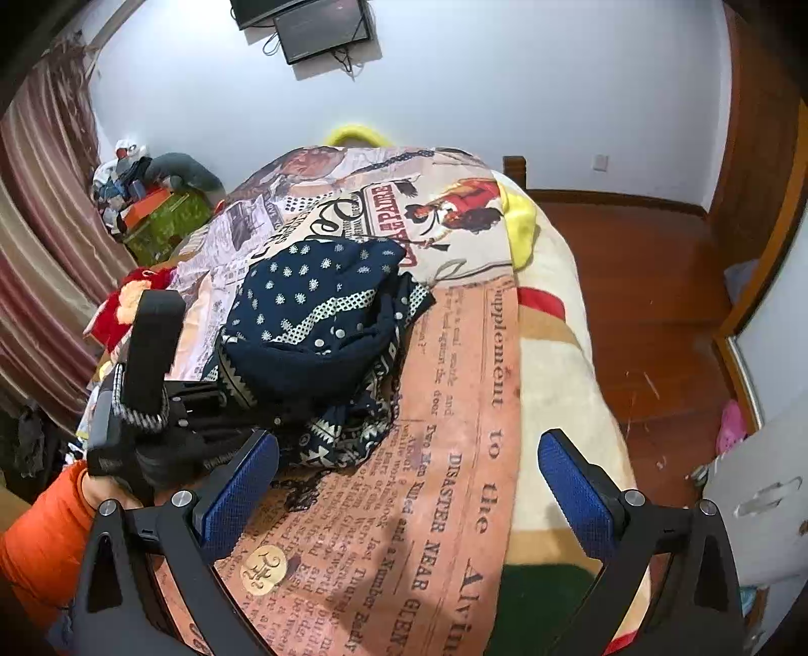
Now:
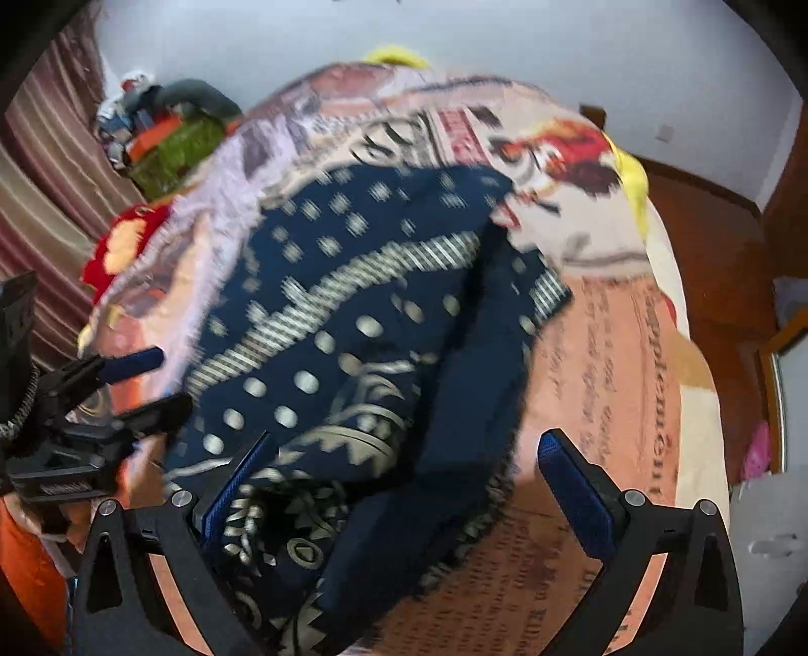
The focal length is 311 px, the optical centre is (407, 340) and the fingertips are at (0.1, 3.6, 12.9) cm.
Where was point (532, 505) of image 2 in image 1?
[410, 415]
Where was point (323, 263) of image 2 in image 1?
[293, 307]
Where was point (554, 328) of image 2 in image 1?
[423, 317]
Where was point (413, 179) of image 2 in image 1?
[345, 253]
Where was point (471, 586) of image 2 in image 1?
[375, 468]
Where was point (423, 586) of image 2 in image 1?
[344, 467]
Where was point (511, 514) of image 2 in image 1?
[398, 423]
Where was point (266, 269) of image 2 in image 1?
[257, 312]
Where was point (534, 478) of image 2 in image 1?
[411, 398]
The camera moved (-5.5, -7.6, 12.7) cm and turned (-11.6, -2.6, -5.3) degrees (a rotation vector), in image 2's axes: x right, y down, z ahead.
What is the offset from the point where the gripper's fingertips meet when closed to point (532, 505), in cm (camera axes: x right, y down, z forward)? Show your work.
In image 1: (410, 415)
Lens distortion: too large to triangulate
Estimated depth ≈ 13.7 cm
Right of the camera ≈ 6.5 cm
Down from the camera ≈ 8.6 cm
From the fingertips = (right, down, depth) - fingertips = (6.5, 8.6, 13.7) - (0.1, 3.6, 12.9) = (6.4, 5.0, 0.8) cm
Between the fingers? no
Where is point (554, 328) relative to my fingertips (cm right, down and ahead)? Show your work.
In image 1: (423, 317)
Lens distortion: too large to triangulate
Estimated depth ≈ 17.5 cm
Right of the camera ≈ 9.0 cm
Down from the camera ≈ -0.8 cm
From the fingertips = (right, down, depth) - fingertips = (9.0, -0.8, 17.5) - (0.1, 3.6, 12.9) = (8.9, -4.4, 4.6) cm
Between the fingers? no
